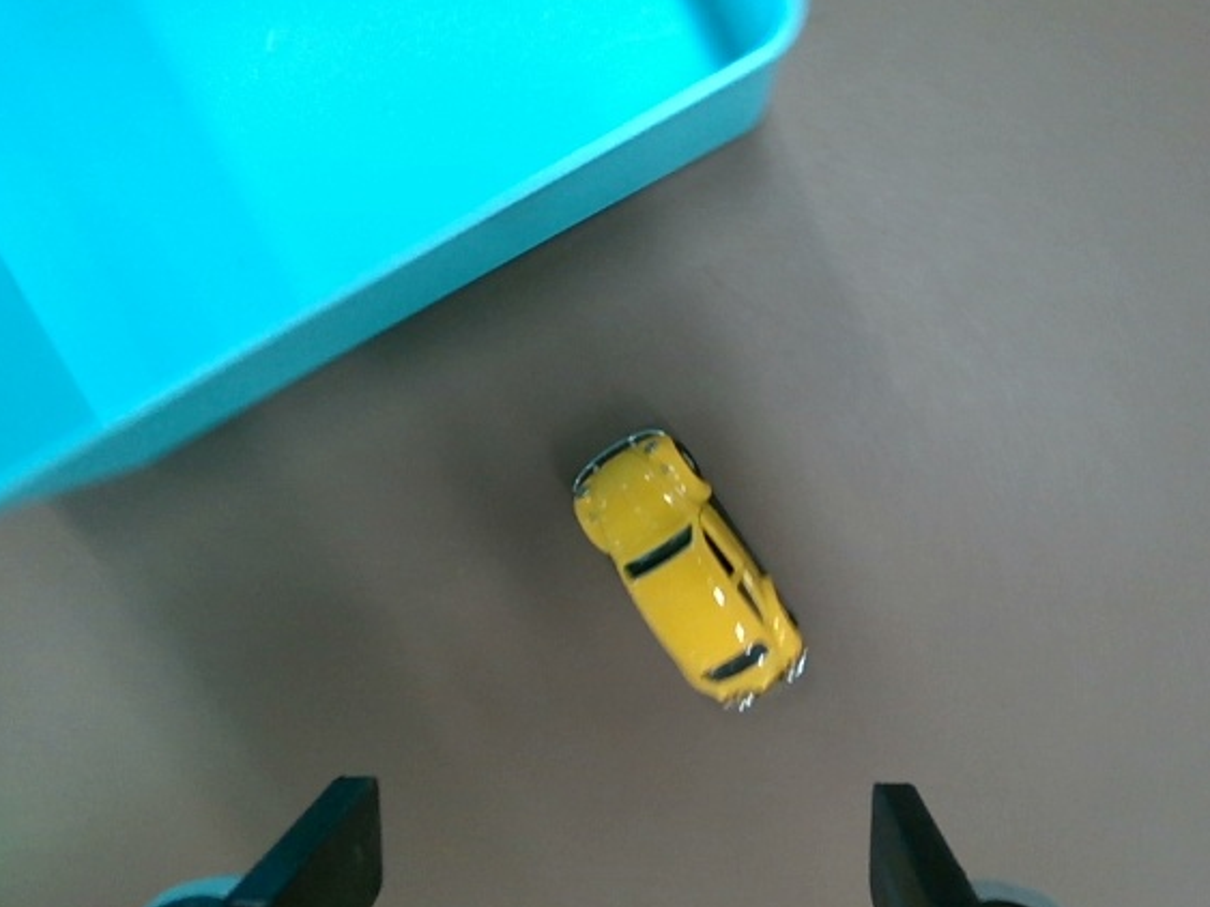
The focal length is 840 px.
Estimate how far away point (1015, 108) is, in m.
0.286
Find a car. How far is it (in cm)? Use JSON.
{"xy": [647, 508], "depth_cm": 30.0}
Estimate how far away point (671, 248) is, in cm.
30.8
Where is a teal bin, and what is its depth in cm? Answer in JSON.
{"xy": [252, 157], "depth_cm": 31.5}
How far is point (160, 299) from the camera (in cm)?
32.9
